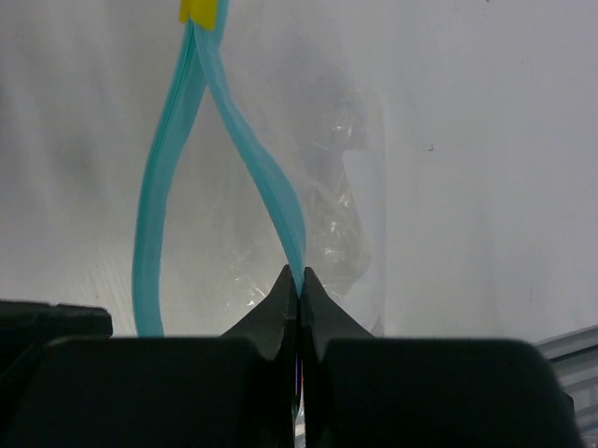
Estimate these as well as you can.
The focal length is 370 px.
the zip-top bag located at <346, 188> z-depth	0.27 m
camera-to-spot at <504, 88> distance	0.29 m
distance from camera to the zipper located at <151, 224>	0.25 m
